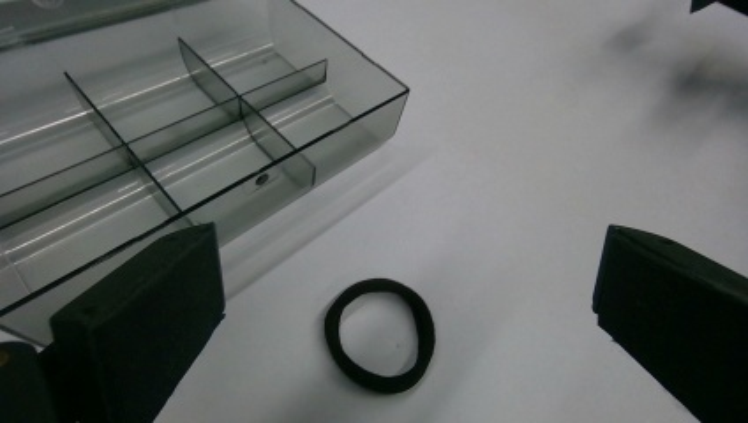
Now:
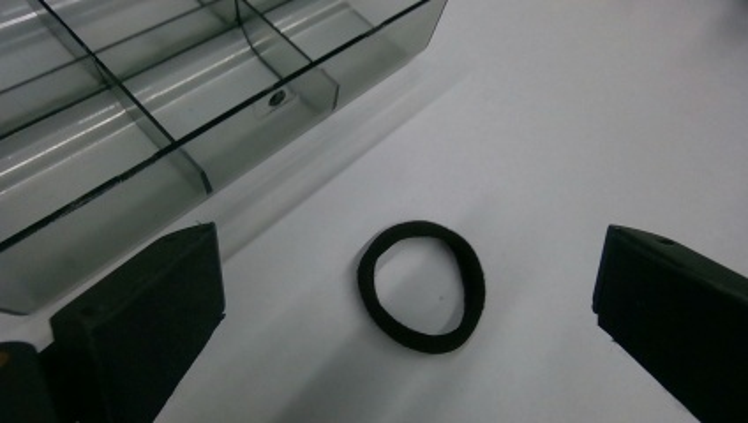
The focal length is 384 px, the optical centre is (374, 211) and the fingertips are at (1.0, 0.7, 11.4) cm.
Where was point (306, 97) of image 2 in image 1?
[292, 175]
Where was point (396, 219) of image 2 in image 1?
[360, 275]
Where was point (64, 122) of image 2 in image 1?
[96, 195]
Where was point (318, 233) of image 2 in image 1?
[294, 288]
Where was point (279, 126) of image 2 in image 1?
[266, 199]
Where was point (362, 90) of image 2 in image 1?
[338, 170]
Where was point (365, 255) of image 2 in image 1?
[331, 307]
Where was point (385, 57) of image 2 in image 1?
[361, 142]
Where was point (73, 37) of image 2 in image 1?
[111, 130]
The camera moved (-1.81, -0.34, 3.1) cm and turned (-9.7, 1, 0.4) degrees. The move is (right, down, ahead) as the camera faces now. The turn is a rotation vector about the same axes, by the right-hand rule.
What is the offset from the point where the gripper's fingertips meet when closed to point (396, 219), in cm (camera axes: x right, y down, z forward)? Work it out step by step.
In image 1: (360, 275)
Lens distortion: small
Without the rotation = (360, 275) rotated by (9.7, -1, -0.4) degrees = (354, 210)
Parallax in x = 354 - 396 = -42 px
Pixels from centre = 354 - 374 = -20 px
Depth = (focal length · move right - pixels from centre · move ahead) / parallax = (384 · (-1.81) - (-20) · 3.1) / (-42) = (-695.04 - (-62)) / (-42) = -633.04 / (-42) = 15.1 cm
Right of the camera = (x - centre x) · depth / focal length = (396 - 374) · 15.1 / 384 = 0.9 cm
Down from the camera = (y - centre y) · depth / focal length = (219 - 211) · 15.1 / 384 = 0.3 cm
Offset = (right, down, depth) - fingertips = (0.9, 0.3, 15.1) - (1.0, 0.7, 11.4) = (-0.1, -0.4, 3.7) cm
Between the fingers? no
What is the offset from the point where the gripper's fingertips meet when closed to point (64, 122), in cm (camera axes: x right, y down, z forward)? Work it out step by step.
In image 1: (96, 195)
Lens distortion: small
Without the rotation = (96, 195) rotated by (9.7, -1, -0.4) degrees = (79, 130)
Parallax in x = 79 - 64 = 15 px
Pixels from centre = 79 - 374 = -295 px
Depth = (focal length · move right - pixels from centre · move ahead) / parallax = (384 · (-1.81) - (-295) · 3.1) / 15 = (-695.04 - (-914.5)) / 15 = 219.46 / 15 = 14.6 cm
Right of the camera = (x - centre x) · depth / focal length = (64 - 374) · 14.6 / 384 = -11.8 cm
Down from the camera = (y - centre y) · depth / focal length = (122 - 211) · 14.6 / 384 = -3.4 cm
Offset = (right, down, depth) - fingertips = (-11.8, -3.4, 14.6) - (1.0, 0.7, 11.4) = (-12.8, -4.1, 3.2) cm
Between the fingers? no
